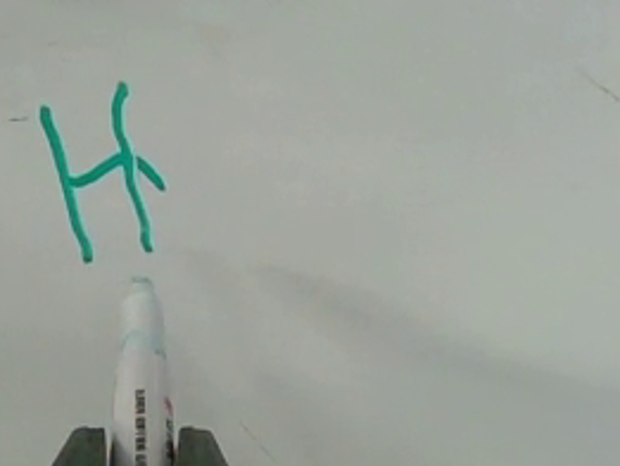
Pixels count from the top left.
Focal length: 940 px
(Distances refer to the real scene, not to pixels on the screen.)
> Quick check: how far is pixel column 138, row 169 from pixel column 255, row 222? No need to be exact.
3 cm
> In this photo, does pixel column 32, row 212 lie less than 40 cm from the point the shot was taken from? Return a boolean.
True
> How far apart are pixel column 326, row 296 and pixel column 172, row 224 in real space, point to point? No need to be exact.
I get 4 cm.
> Where along the depth axis is pixel column 138, row 169, counting from the camera? No need to be exact.
It's 22 cm away.
